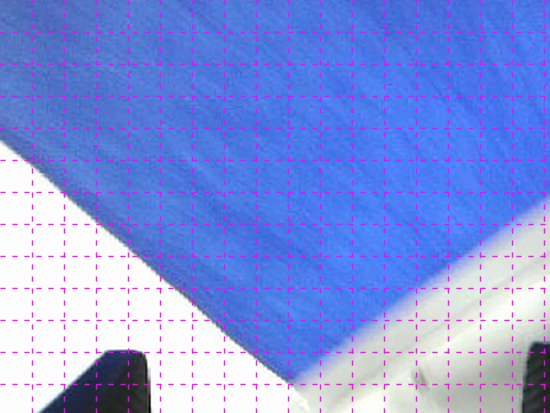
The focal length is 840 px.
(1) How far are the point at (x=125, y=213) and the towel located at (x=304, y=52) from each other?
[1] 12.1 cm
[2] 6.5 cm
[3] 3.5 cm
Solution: [2] 6.5 cm
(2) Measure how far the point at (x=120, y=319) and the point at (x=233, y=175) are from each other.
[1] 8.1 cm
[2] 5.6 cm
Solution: [2] 5.6 cm
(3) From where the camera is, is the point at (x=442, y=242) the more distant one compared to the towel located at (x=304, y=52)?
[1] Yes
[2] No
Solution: [1] Yes
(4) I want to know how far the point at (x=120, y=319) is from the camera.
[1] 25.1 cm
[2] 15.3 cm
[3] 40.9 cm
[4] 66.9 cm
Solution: [1] 25.1 cm
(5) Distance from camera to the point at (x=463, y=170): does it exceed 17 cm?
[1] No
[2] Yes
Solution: [2] Yes
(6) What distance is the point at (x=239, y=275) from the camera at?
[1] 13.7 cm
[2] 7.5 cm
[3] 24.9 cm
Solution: [3] 24.9 cm
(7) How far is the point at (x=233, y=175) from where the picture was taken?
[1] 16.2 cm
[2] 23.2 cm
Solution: [2] 23.2 cm
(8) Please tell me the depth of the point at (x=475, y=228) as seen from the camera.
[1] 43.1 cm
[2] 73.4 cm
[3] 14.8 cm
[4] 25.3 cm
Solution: [4] 25.3 cm
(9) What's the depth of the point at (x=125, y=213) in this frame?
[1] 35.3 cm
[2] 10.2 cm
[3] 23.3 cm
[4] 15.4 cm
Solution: [3] 23.3 cm
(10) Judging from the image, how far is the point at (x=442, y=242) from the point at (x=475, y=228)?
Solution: 1.1 cm
